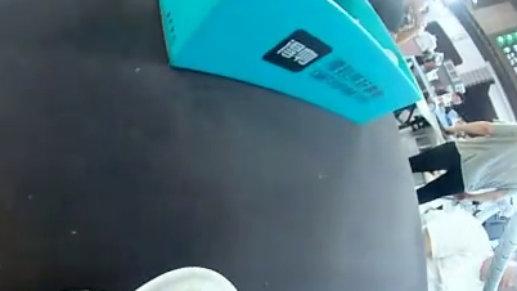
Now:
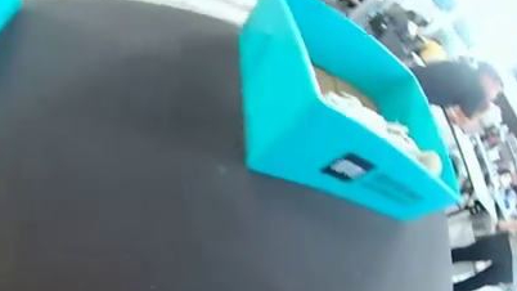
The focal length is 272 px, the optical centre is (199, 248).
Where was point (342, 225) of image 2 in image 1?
[296, 125]
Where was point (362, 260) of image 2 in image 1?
[325, 163]
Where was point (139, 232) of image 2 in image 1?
[39, 162]
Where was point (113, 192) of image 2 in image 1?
[1, 122]
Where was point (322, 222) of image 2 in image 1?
[273, 121]
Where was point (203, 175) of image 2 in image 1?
[116, 79]
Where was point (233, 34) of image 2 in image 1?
out of view
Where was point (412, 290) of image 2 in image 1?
[380, 195]
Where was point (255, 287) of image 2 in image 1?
[208, 206]
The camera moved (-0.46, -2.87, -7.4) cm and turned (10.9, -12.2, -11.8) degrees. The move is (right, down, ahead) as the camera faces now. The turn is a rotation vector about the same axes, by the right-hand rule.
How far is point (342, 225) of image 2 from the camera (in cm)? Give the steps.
Match in image 1: (296, 125)
Lens distortion: too large to triangulate
Depth ≈ 34.9 cm
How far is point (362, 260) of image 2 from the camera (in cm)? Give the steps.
Match in image 1: (325, 163)
Lens distortion: too large to triangulate
Depth ≈ 35.2 cm
